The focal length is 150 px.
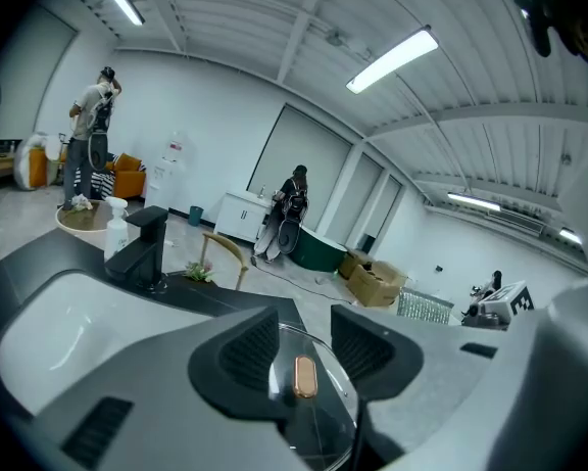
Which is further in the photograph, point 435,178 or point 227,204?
point 435,178

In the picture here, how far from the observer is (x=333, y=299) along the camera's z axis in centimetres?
202.3

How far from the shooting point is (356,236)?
342.0 cm

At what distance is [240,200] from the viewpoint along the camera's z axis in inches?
84.34

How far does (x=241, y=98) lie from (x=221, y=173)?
1359mm

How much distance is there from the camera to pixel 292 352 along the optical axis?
301 mm

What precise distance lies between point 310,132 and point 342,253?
242.2 centimetres

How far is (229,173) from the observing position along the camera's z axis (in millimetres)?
2453

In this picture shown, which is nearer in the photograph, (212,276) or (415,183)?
(212,276)

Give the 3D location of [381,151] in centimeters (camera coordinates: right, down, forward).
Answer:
(181.5, -176.6, 268.9)

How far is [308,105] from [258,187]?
1.837m

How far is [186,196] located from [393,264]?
5.374 meters

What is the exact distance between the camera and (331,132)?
8.807 ft

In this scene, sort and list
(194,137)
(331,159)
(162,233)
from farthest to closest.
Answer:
(331,159) > (194,137) > (162,233)

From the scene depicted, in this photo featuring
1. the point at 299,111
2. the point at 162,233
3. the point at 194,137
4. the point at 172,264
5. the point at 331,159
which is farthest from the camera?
the point at 331,159

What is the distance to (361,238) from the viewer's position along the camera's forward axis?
3.704m

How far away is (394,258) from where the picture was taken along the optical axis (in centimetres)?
399.9

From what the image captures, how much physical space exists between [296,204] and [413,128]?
2.102 metres

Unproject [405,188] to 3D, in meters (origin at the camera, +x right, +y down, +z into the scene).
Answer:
(2.898, -1.225, 3.328)

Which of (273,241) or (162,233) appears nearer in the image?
(162,233)

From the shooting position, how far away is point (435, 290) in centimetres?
307.1

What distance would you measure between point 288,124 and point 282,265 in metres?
2.523

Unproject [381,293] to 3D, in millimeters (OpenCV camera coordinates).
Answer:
(1357, 925, 2117)
